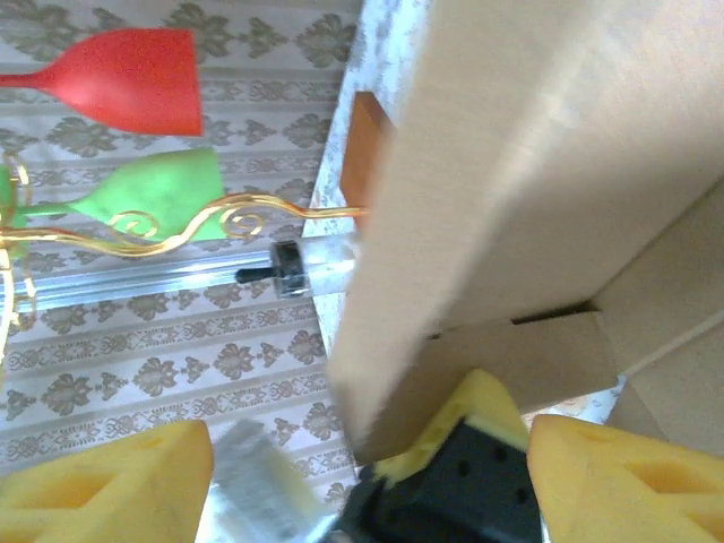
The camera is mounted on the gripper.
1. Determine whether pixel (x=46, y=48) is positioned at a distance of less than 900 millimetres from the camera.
Yes.
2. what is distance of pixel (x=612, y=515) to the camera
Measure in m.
About 0.064 metres.
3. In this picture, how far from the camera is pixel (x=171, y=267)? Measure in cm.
About 82.2 centimetres.
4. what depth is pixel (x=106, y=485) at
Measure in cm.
About 6.9 centimetres.
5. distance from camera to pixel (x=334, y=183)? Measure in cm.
About 59.9 centimetres.
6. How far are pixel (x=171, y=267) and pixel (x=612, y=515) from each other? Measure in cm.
About 85.7 centimetres.
